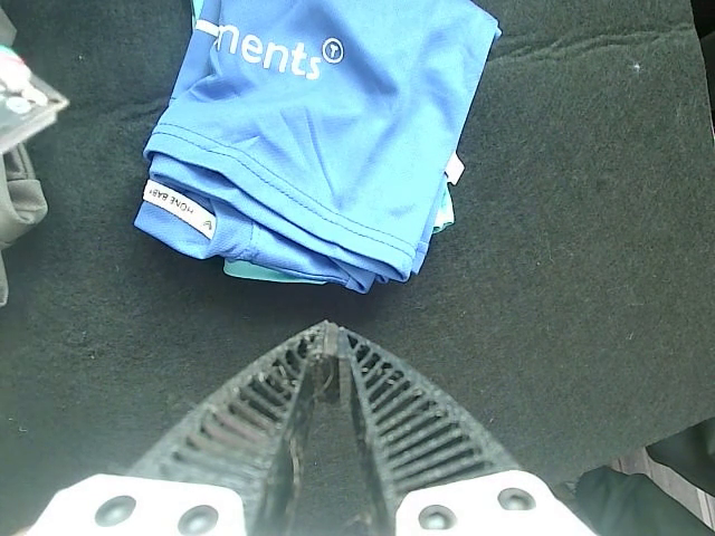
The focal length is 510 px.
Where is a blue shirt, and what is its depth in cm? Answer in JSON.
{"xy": [335, 123], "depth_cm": 27.9}
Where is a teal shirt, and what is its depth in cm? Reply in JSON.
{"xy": [260, 271], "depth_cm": 28.6}
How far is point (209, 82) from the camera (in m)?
0.272
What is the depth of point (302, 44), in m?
0.281
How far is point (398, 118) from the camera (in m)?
0.287
